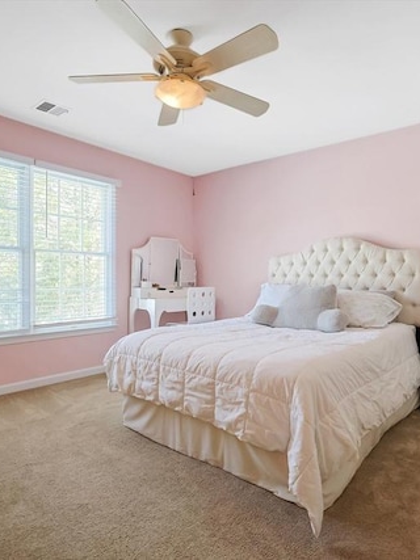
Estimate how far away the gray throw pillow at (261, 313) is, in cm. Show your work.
Edges: (248, 315), (277, 315)
True size: about 26.4 cm
Apparent size = 277 - 248 = 29 px
Focal length: about 360 px
Depth = focal length * true size / apparent size = 360 * 26.4 / 29 = 327.7 cm
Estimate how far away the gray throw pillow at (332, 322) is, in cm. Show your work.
Edges: (316, 322), (348, 322)
True size: about 26.2 cm
Apparent size = 348 - 316 = 32 px
Depth = focal length * true size / apparent size = 360 * 26.2 / 32 = 294.8 cm
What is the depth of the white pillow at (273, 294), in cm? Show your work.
Edges: (255, 305), (291, 285)
True size: about 41.2 cm
Apparent size = sqrt((291 - 255)^2 + (305 - 285)^2) = 41 px
Depth = focal length * true size / apparent size = 360 * 41.2 / 41 = 361.8 cm
